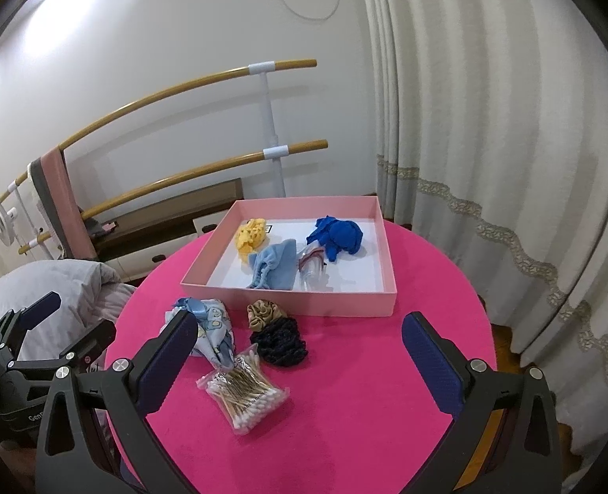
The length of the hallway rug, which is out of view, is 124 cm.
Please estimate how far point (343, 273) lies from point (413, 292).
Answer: About 10.8 centimeters apart.
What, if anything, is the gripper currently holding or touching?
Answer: The gripper is not holding or touching anything.
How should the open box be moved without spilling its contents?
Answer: Keep it level and lift gently.
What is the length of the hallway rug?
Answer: The hallway rug is 124 cm long.
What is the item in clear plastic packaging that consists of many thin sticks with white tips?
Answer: It is a pack of cotton swabs.
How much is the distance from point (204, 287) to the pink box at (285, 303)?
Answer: ~11.3 centimeters
